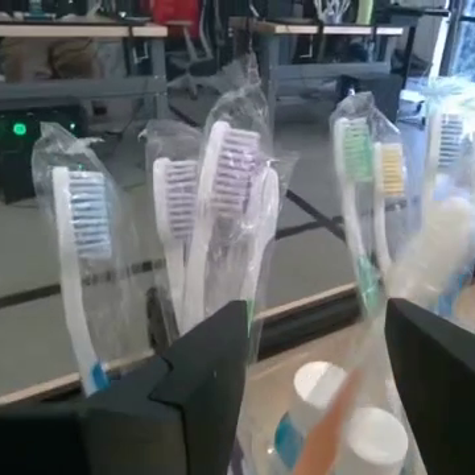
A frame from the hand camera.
claw alignment to the slim white toothbrush at (176, 173) ... Left by 47 millimeters, up by 27 millimeters.
the slim white toothbrush at (176, 173) depth (from camera) ... 148 millimeters.
